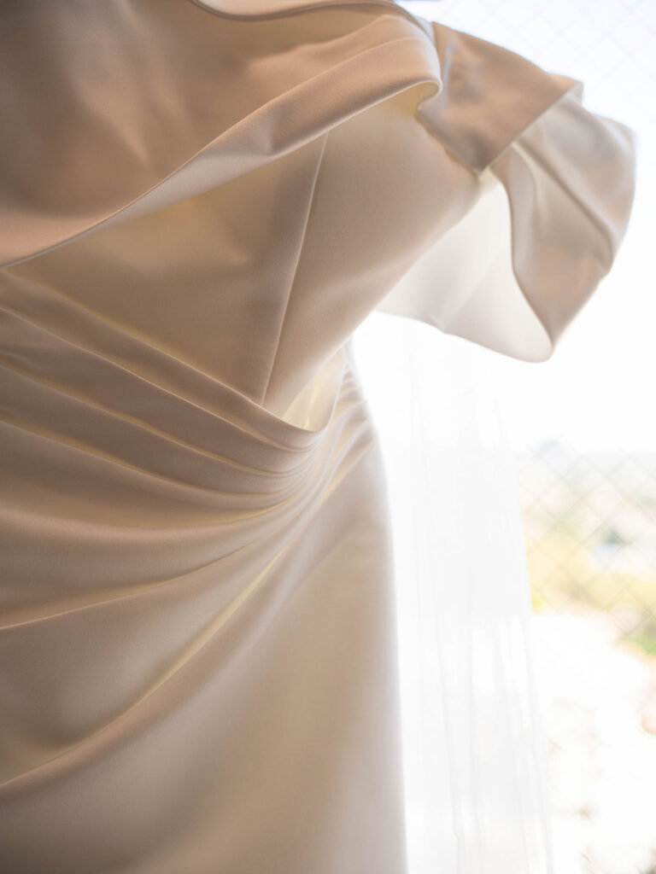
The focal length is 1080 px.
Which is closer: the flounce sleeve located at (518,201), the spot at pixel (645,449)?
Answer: The flounce sleeve located at (518,201).
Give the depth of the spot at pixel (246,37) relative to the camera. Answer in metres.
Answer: Approximately 0.579 metres.
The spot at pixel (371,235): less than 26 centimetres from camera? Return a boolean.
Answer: False
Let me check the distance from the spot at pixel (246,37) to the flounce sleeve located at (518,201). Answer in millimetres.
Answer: Approximately 187 millimetres.
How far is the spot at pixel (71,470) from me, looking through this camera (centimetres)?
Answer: Approximately 54.6 centimetres.
